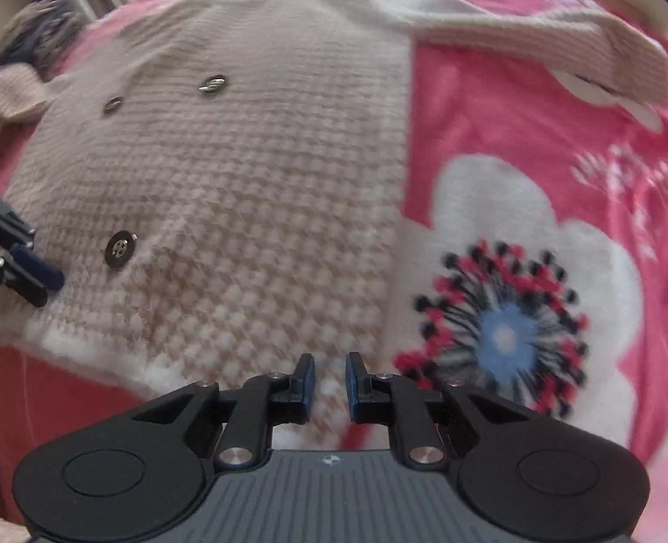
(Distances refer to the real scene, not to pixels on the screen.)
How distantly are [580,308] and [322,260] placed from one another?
165mm

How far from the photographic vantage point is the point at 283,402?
3.33 inches

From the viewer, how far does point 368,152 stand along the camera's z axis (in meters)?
0.203

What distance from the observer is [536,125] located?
0.747 feet

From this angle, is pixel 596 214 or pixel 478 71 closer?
pixel 596 214

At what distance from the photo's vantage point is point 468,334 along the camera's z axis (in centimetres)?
16.6

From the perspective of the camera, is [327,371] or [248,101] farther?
[248,101]

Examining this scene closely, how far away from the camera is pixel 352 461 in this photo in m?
0.053

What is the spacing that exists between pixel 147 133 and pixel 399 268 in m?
0.235

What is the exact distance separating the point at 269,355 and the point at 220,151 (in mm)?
145

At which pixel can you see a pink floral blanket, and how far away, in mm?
(509, 129), 225 mm

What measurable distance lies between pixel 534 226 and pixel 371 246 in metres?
0.115

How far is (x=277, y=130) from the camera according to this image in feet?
0.705

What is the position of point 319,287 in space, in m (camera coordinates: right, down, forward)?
(-0.008, 0.008, 0.172)

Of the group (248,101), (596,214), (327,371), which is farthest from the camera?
(248,101)

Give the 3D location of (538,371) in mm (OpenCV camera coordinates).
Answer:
(116, 55, 153)

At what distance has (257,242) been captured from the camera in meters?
0.182

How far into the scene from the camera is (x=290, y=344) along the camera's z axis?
0.160 meters
